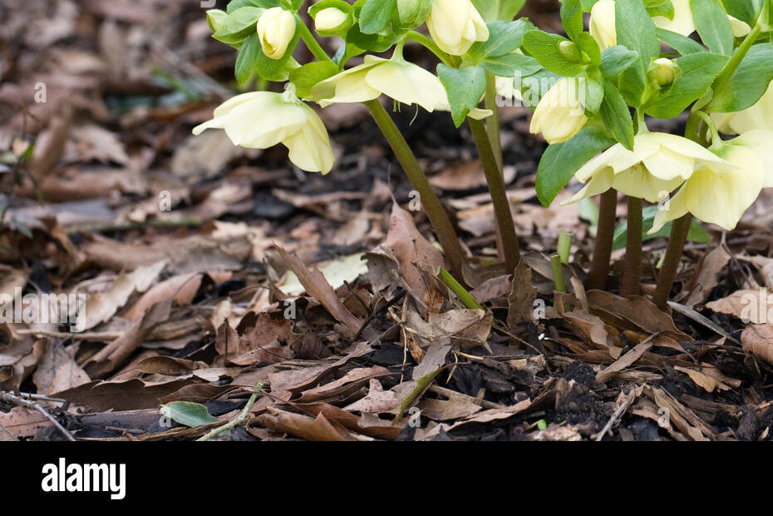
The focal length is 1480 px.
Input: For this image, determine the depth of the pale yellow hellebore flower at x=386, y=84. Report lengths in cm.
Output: Roughly 64.8 cm.
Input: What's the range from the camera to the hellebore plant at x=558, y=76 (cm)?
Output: Roughly 67.2 cm.
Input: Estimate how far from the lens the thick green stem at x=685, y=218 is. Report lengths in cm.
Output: Roughly 69.8 cm.
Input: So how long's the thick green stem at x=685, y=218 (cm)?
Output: Roughly 14.4 cm.
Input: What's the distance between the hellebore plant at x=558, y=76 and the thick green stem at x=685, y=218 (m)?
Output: Roughly 0.093 m.
